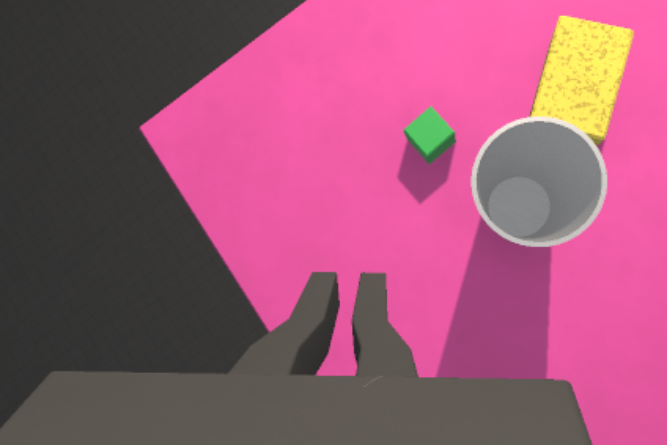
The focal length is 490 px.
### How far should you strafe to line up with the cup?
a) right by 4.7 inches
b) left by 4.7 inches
a

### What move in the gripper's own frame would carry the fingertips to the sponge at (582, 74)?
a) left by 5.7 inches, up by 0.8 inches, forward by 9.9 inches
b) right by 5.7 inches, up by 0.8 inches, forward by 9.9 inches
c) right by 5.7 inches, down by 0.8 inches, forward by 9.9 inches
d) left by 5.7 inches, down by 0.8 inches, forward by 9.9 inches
b

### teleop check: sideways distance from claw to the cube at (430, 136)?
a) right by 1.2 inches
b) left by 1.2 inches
a

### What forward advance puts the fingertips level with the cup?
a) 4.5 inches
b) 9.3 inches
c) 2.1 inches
b

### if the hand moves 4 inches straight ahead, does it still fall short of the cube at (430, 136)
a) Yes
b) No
a

